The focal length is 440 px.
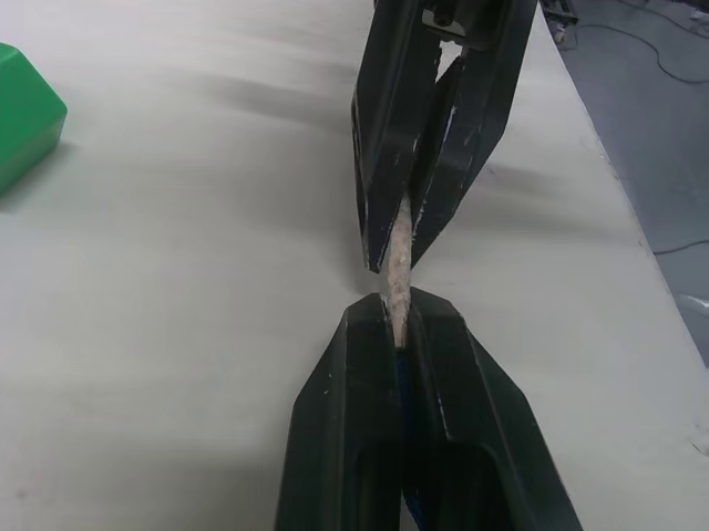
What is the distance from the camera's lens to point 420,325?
75 millimetres

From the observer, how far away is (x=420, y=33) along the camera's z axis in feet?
0.306

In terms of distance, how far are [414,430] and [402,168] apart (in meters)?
0.055

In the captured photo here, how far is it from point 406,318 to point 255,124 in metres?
0.091

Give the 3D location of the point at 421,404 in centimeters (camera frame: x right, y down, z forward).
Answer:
(1.0, 2.1, 6.5)

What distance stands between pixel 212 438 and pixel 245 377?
1.4 centimetres

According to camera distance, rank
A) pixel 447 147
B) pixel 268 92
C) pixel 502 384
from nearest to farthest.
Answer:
pixel 502 384 < pixel 447 147 < pixel 268 92

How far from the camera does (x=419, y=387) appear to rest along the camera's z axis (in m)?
0.066

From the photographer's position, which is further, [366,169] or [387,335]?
[366,169]

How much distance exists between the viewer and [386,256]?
0.109 m

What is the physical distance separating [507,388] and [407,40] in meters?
0.074

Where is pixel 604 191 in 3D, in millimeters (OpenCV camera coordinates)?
(91, -27, 158)

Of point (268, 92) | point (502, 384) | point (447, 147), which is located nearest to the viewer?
point (502, 384)

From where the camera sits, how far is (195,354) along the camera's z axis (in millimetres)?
96

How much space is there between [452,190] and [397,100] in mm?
23

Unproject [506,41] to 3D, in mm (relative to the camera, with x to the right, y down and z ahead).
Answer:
(33, -49, 94)

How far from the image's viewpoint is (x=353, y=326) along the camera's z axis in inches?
2.98

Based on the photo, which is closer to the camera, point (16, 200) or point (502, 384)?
point (502, 384)

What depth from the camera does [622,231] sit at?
0.147m

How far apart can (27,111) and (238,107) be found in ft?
0.197

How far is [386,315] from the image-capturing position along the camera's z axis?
80 millimetres

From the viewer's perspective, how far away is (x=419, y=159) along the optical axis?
0.333ft

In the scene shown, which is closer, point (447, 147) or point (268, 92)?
point (447, 147)
